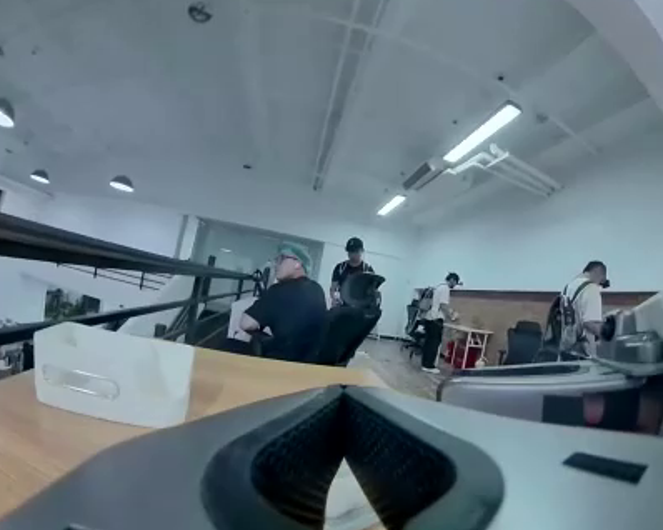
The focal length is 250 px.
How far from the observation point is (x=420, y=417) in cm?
7.6

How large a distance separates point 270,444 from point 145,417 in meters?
0.343

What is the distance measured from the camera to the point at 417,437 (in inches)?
2.57

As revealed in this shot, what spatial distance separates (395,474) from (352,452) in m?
0.029

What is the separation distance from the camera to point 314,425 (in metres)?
0.085

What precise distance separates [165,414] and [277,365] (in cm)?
39.8

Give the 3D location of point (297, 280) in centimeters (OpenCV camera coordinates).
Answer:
(-18.5, 8.6, 134.8)

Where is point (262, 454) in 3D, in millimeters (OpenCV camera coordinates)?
(-21, 56, 62)

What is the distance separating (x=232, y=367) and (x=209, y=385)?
127mm

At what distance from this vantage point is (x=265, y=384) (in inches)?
20.81

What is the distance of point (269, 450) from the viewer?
6.5 centimetres

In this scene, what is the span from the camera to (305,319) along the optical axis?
1265 mm

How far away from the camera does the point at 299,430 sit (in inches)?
3.04

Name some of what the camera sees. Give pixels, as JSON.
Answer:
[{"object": "white box", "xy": [115, 372]}]

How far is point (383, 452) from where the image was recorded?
77 millimetres
